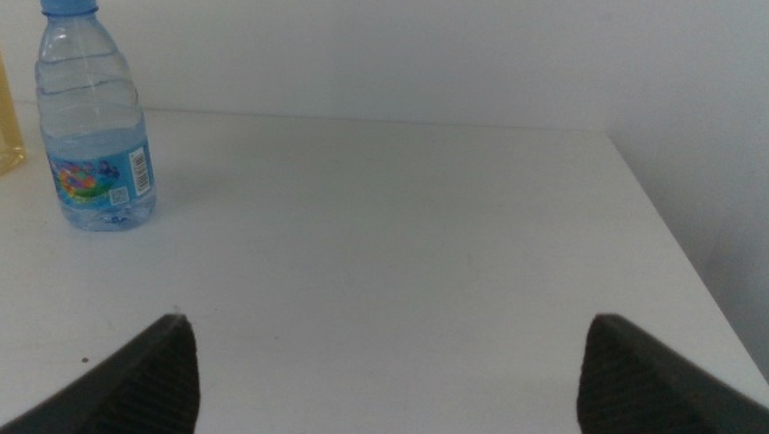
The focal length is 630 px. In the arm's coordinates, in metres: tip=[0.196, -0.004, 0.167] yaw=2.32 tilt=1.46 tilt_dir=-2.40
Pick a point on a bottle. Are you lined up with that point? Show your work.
Bottle: pixel (88, 103)
Going straight down, the gripper lands: below the image
Error right in the image ≈ -0.175 m
Error up in the image ≈ 0.289 m
Image right, in the arm's axes = (cos(yaw), sin(yaw)) = (cos(2.32), sin(2.32)) = (-0.681, 0.732)
Image up, in the arm's axes = (-sin(yaw), cos(yaw)) = (-0.732, -0.681)
Move = error right × image right + error up × image up = -0.175 × (-0.681, 0.732) + 0.289 × (-0.732, -0.681) = (-0.092, -0.325) m
Goal = tip + move = (0.196, -0.004) + (-0.092, -0.325) = (0.104, -0.329) m
Distance to move = √((-0.092)² + (-0.325)²) = 0.338 m
Lined up (within 0.02 m)? 0.338 ≥ 0.02, so no
